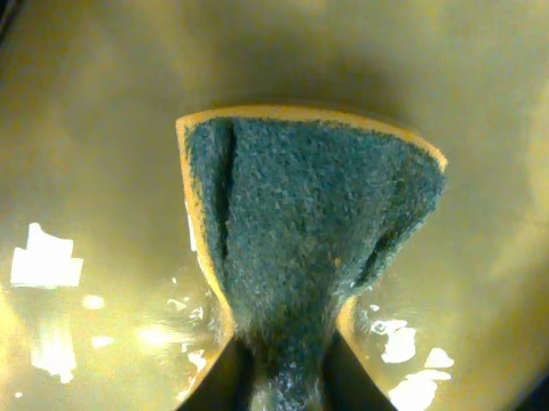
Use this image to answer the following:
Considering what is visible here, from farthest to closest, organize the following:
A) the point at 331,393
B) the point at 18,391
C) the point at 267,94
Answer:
the point at 18,391
the point at 267,94
the point at 331,393

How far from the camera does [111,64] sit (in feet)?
0.286

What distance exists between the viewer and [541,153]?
0.308 ft

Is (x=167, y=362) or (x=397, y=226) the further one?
(x=167, y=362)

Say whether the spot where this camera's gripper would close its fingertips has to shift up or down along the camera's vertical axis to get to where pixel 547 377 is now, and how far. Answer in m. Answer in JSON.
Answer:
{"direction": "down", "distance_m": 0.020}

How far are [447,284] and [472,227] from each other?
0.058 feet

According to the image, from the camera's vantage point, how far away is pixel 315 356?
7.8cm

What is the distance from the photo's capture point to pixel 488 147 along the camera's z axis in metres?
0.093

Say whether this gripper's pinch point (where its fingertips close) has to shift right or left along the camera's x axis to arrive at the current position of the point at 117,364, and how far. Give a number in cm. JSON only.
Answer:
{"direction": "left", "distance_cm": 4.8}

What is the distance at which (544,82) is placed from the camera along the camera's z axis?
8.9 centimetres

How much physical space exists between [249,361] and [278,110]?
0.187 feet

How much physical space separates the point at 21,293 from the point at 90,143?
46 millimetres

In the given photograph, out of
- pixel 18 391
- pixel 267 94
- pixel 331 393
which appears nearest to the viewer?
pixel 331 393

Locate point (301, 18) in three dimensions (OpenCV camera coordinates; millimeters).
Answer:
(6, -43, 85)

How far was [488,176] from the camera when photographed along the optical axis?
9.5cm

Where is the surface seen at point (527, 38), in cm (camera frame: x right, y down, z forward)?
(6.1, -4.1, 8.7)

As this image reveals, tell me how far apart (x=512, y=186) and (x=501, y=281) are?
2.8cm

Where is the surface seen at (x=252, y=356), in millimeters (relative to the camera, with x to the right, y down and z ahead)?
(-4, 31, 76)

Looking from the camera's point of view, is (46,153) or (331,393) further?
(46,153)

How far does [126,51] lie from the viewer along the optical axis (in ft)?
0.283

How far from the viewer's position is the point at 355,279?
0.079 metres

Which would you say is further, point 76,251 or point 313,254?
point 76,251

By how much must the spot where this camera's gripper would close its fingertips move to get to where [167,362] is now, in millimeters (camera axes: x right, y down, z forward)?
(-34, 11, 13)

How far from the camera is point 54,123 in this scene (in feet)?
0.296

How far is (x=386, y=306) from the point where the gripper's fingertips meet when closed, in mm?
31

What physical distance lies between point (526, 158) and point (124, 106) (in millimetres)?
103
